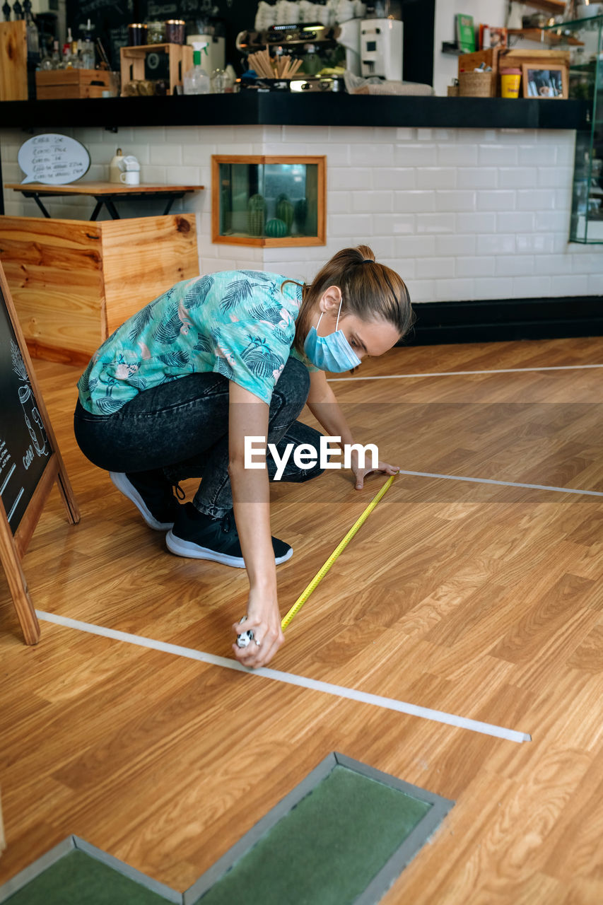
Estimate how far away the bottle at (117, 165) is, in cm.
412.5
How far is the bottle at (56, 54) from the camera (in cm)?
501.6
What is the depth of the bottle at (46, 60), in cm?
501.6
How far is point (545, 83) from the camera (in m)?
4.426
